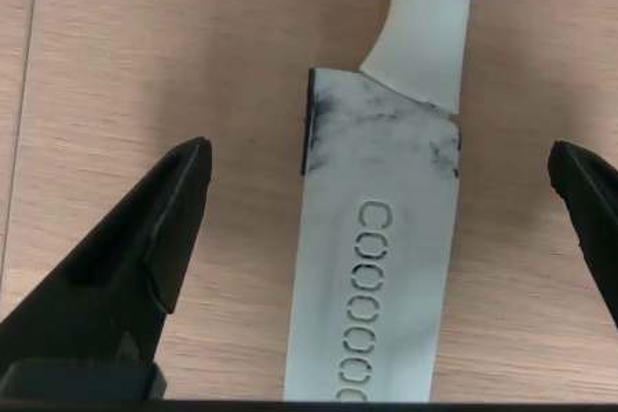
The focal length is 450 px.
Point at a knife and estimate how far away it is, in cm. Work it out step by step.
Position in the image: (384, 141)
Endpoints: (304, 148), (457, 166)
Size in pixels = √((457 - 304)² + (166 - 148)²) = 154 px
True size ≈ 4.4 cm
Distance = focal length × true size / size in pixels = 450 × 4.4 / 154 = 12.9 cm
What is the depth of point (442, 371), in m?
0.150
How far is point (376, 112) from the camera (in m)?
0.127
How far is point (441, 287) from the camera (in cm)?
13.0
